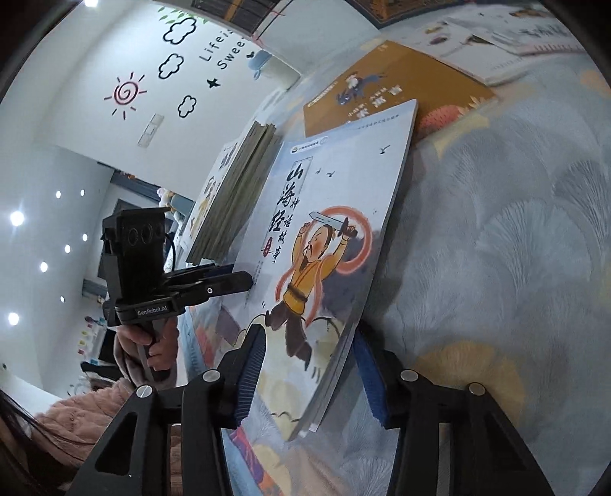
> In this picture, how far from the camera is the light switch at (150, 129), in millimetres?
1115 millimetres
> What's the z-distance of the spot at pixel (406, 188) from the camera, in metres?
0.106 metres
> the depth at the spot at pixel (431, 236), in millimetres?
89 millimetres
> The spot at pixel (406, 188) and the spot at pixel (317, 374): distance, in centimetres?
10.6 centimetres
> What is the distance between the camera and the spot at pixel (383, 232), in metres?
0.105 metres
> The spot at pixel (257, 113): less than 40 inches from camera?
yes
